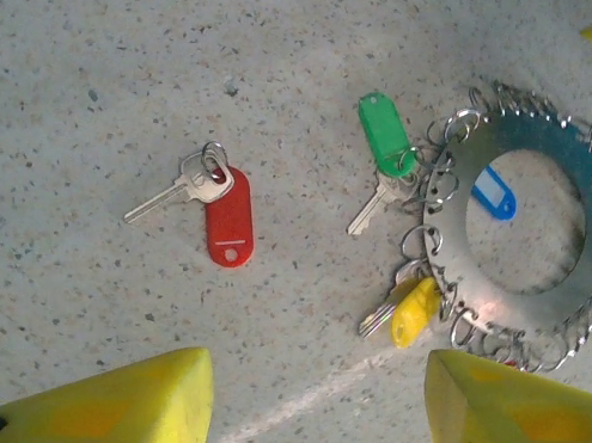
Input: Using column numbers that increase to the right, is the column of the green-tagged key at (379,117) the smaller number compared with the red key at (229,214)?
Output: no
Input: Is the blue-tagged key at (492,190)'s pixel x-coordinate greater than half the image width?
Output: yes
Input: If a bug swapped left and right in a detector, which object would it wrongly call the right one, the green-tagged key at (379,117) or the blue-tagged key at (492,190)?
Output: the green-tagged key
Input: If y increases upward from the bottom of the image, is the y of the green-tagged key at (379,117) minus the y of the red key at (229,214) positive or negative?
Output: positive
